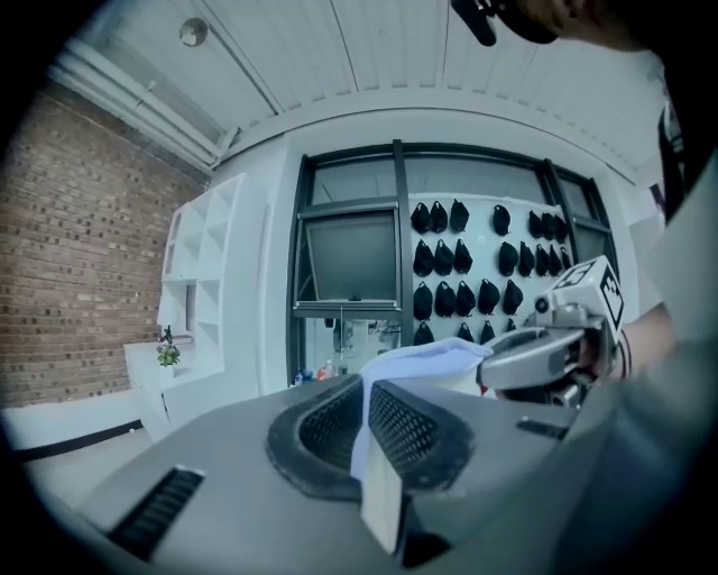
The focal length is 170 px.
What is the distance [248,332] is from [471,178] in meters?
2.200

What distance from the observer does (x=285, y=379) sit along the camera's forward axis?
119.7 cm

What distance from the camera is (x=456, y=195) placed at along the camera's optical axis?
120.7 centimetres

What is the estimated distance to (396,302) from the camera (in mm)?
1151

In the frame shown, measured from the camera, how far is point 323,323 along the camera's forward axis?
148.0 cm

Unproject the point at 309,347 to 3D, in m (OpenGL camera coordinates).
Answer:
(-0.468, -0.540, -1.486)

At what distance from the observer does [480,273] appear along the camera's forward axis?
1.133m

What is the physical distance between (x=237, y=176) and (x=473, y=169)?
1.986 meters

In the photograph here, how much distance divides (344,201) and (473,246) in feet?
3.560

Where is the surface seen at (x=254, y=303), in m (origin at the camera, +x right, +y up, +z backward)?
(-0.665, -0.092, -0.966)

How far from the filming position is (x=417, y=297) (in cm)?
113.0

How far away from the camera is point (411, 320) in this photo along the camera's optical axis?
3.598 ft

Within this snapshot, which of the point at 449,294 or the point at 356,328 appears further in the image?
the point at 356,328

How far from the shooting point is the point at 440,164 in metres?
1.325

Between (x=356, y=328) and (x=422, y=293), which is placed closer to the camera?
(x=422, y=293)

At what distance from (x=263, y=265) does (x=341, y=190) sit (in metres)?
1.033

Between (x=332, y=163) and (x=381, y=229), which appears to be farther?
(x=332, y=163)
